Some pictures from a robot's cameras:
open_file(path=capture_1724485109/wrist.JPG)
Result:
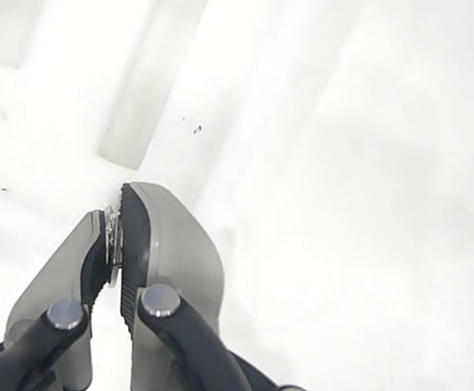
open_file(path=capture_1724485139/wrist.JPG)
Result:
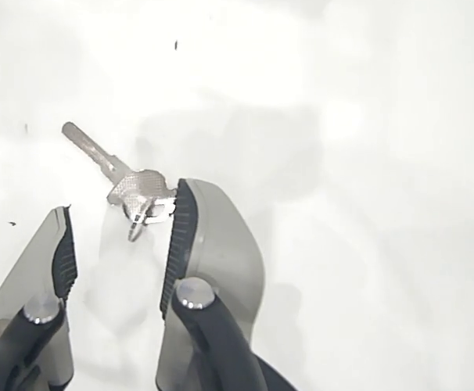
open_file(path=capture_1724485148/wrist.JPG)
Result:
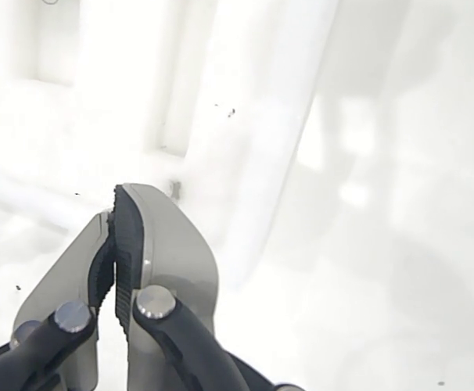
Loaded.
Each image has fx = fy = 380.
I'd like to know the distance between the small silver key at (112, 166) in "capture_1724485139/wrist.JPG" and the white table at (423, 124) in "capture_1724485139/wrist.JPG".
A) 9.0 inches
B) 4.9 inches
B
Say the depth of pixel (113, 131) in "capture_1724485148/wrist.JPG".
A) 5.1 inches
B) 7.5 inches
B
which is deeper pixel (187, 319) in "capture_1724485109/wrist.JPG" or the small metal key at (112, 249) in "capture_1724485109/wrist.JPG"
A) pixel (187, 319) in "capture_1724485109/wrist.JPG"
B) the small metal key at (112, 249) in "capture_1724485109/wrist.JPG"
B
